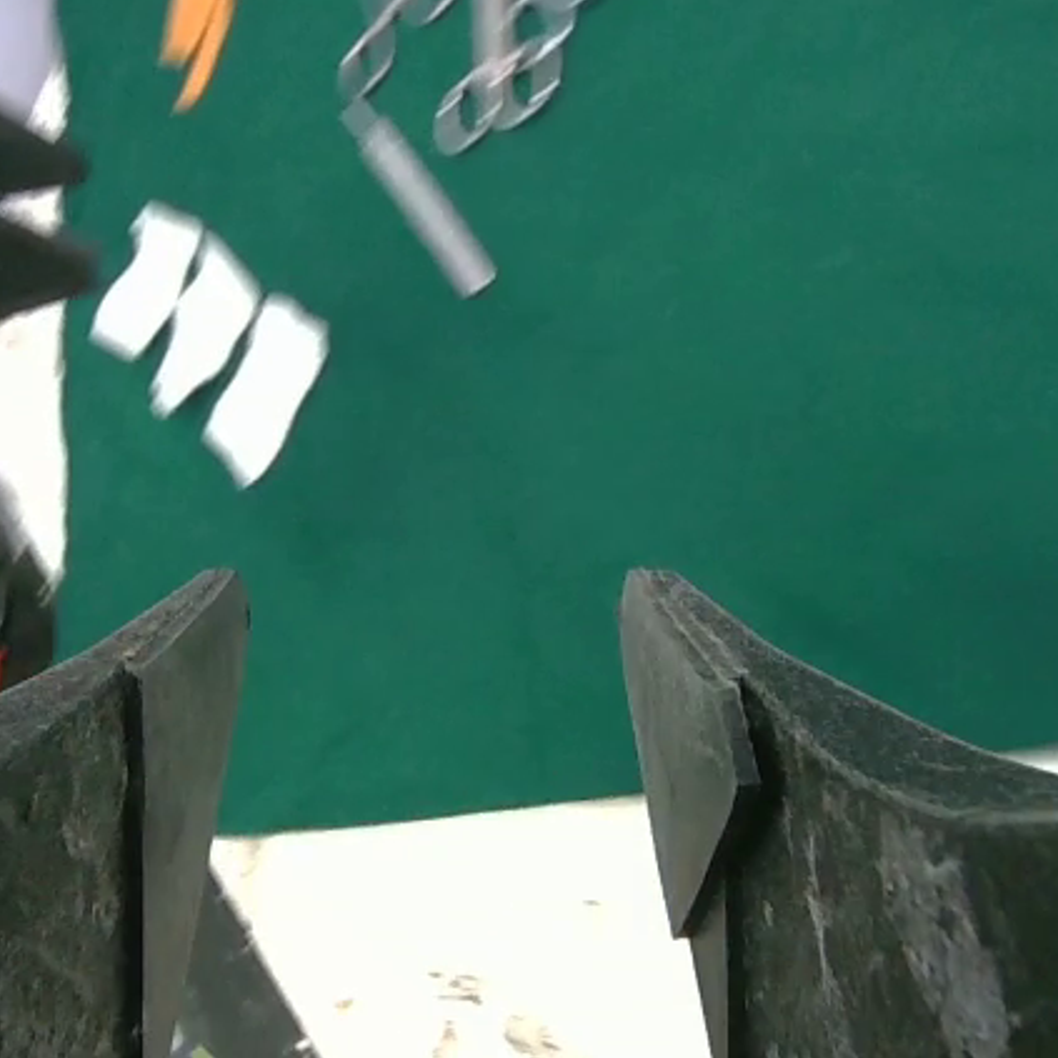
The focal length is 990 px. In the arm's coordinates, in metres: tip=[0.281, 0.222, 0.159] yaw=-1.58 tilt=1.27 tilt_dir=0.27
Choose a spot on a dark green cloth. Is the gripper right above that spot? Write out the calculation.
Dark green cloth: at (869, 328)
Where the gripper would land: (806, 650)
Error right in the image ~ 0.028 m
Error up in the image ~ 0.080 m
Image right, in the arm's axes = (cos(yaw), sin(yaw)) = (cos(-1.58), sin(-1.58)) = (-0.009, -1.000)
Image up, in the arm's axes = (-sin(yaw), cos(yaw)) = (1.000, -0.009)
Move = error right * image right + error up * image up = 0.028 * (-0.009, -1.000) + 0.080 * (1.000, -0.009) = (0.080, -0.029) m
Goal = tip + move = (0.281, 0.222) + (0.080, -0.029) = (0.361, 0.193) m
Distance to move = sqrt(0.080**2 + (-0.029)**2) = 0.085 m
Lined up (within 0.02 m)? 0.085 >= 0.02, so no
